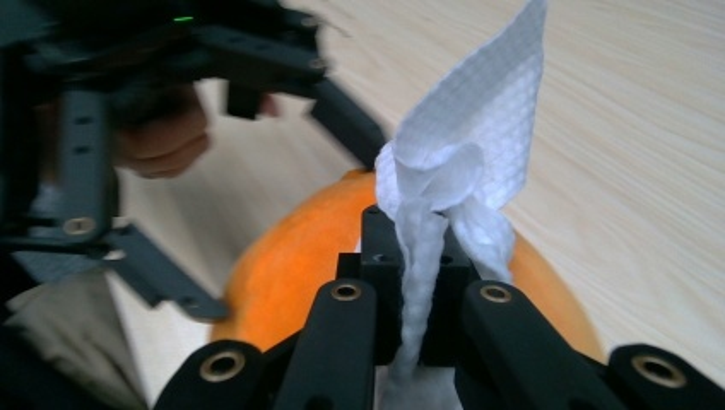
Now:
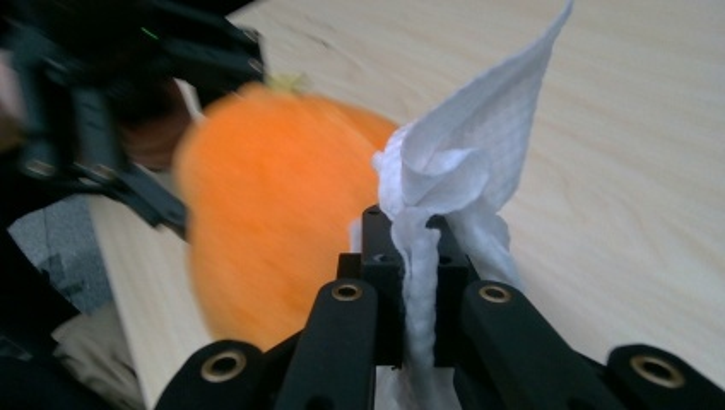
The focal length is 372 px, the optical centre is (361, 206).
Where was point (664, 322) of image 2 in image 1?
hidden
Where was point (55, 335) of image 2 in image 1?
[12, 304]
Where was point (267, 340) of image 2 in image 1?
hidden
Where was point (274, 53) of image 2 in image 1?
hidden
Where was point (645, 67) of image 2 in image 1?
[652, 115]
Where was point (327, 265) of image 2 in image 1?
hidden
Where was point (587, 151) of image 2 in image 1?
[598, 189]
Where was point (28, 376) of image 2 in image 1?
out of view
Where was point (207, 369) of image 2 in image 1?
on the gripper
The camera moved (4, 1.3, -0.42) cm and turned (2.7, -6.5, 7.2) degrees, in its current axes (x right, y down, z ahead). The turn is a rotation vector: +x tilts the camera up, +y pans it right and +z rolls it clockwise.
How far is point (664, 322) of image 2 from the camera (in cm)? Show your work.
Same point in image 1: hidden, so can't triangulate
Estimated depth: about 16.0 cm
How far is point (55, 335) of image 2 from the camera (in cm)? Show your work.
Same point in image 1: (12, 304)
Lens distortion: small
Without the rotation = (12, 304) rotated by (-2.7, 6.5, -7.2) degrees = (94, 351)
Parallax in x = 94 - 55 = 39 px
Pixels from centre = 94 - 361 = -267 px
Depth = (focal length * move right - pixels from centre * move ahead) / parallax = (372 * 4 - (-267) * (-0.42)) / 39 = (1488 - 112.14) / 39 = 1375.86 / 39 = 35.3 cm
